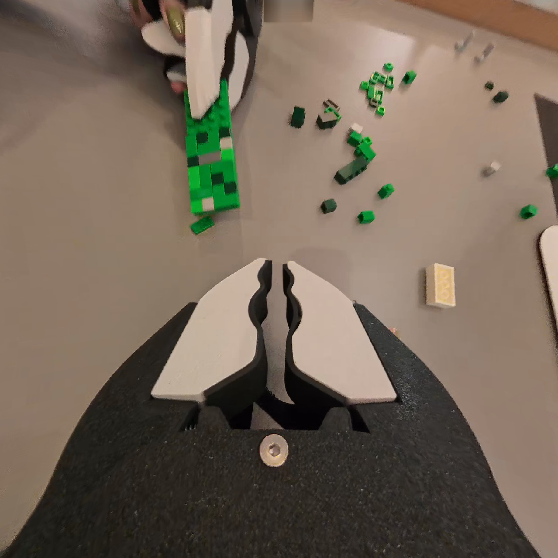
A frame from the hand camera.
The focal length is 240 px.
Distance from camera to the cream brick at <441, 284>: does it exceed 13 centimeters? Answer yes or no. yes
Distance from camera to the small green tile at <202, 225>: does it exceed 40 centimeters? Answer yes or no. no
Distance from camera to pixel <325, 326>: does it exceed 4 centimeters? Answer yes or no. yes
